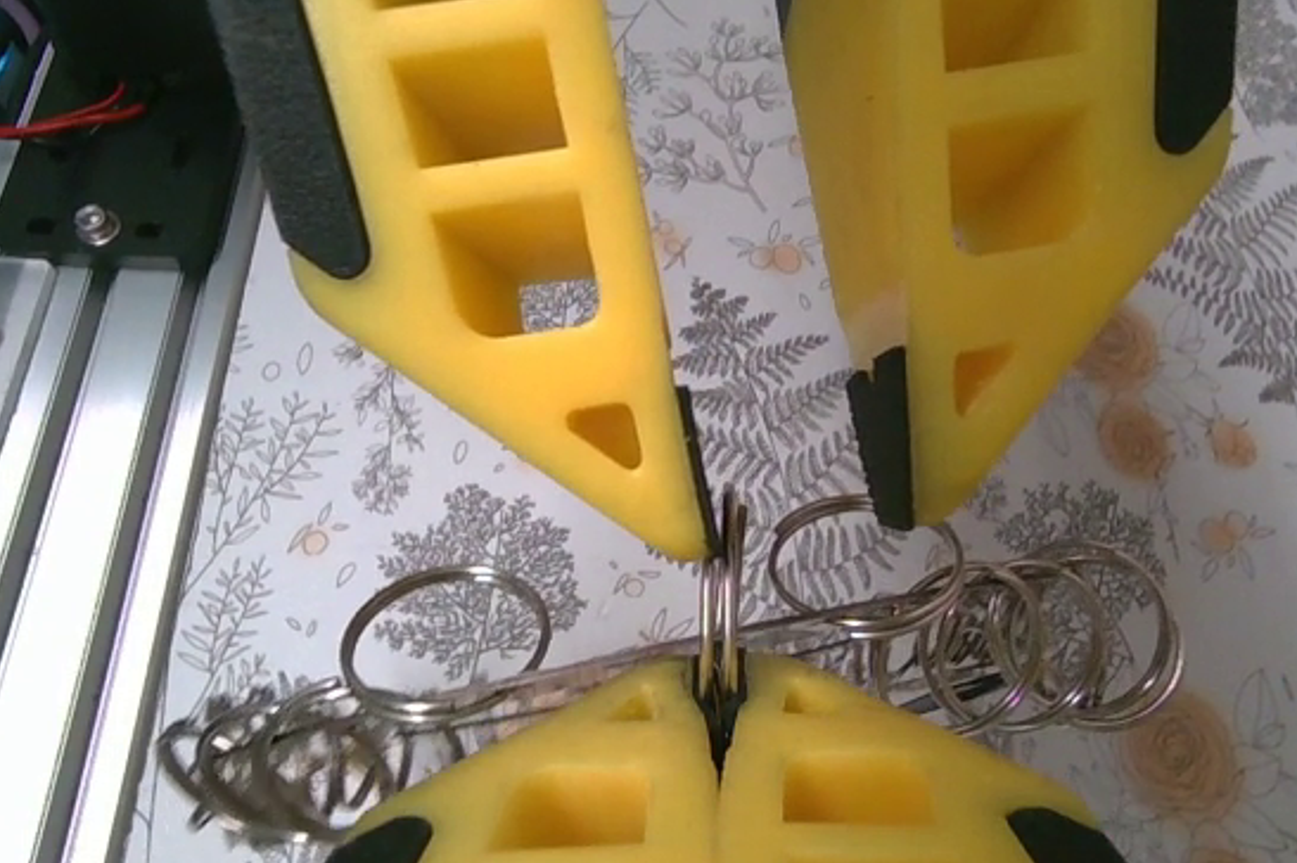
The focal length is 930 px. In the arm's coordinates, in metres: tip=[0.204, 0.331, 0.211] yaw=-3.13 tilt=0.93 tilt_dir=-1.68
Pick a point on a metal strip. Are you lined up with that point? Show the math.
Metal strip: at (131, 693)
Spot straight below the gripper: (606, 795)
Offset right in the image ≈ -0.136 m
Offset up in the image ≈ 0.027 m
Image right, in the arm's axes = (cos(yaw), sin(yaw)) = (cos(-3.13), sin(-3.13)) = (-1.000, -0.012)
Image up, in the arm's axes = (-sin(yaw), cos(yaw)) = (0.012, -1.000)
Move = offset right · image right + offset up · image up = -0.136 · (-1.000, -0.012) + 0.027 · (0.012, -1.000) = (0.136, -0.025) m
New position = tip + move = (0.204, 0.331) + (0.136, -0.025) = (0.340, 0.306) m
Distance to move = √(0.136² + (-0.025)²) = 0.138 m
Lined up (within 0.02 m)? 0.138 ≥ 0.02, so no
